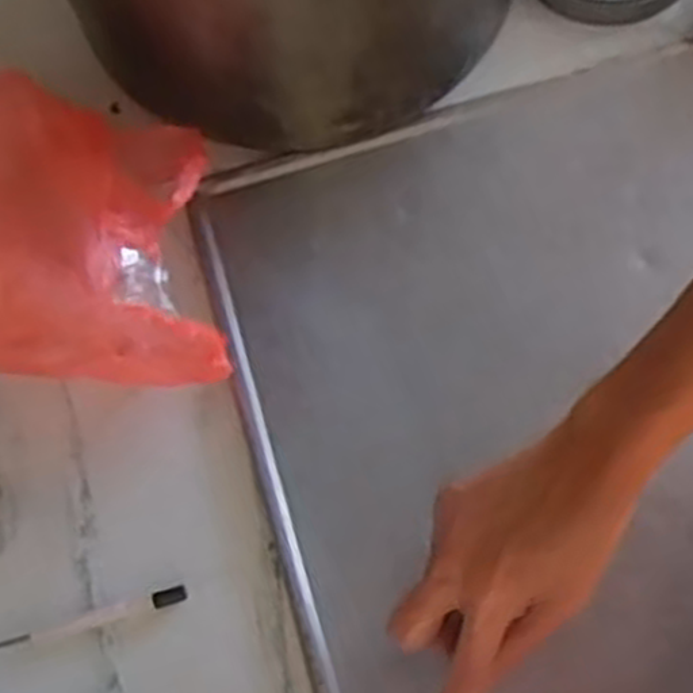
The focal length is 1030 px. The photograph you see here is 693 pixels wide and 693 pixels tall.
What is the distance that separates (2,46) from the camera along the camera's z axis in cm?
69.9

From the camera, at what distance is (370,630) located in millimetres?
514

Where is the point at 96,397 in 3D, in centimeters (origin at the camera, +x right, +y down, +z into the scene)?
(-13.9, 2.9, 58.2)

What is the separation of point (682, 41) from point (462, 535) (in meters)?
0.370

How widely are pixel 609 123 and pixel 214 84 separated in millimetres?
237

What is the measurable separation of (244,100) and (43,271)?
15.7 centimetres

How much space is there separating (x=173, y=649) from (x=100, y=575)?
5.6 centimetres

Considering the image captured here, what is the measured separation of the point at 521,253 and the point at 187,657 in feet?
0.962

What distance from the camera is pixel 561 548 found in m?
0.427

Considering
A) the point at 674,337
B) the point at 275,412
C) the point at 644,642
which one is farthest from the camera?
the point at 275,412

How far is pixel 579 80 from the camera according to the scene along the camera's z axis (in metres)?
0.642

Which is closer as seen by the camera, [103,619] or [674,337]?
[674,337]

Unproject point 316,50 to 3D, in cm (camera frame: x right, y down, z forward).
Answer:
(-1.5, -14.8, 53.7)

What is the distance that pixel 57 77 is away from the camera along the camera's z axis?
2.351 feet

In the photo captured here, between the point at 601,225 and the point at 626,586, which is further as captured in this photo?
the point at 601,225

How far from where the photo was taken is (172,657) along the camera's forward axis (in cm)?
52.3

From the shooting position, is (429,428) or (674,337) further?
(429,428)

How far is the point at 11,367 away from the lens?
574 millimetres

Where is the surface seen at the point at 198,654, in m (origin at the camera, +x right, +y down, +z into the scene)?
(-0.076, 0.158, 0.522)

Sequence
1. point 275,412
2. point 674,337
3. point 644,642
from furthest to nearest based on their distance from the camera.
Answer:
point 275,412 → point 644,642 → point 674,337

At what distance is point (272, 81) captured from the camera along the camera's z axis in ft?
1.810

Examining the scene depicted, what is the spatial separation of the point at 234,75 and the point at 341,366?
0.166 metres

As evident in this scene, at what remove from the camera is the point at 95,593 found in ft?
1.767
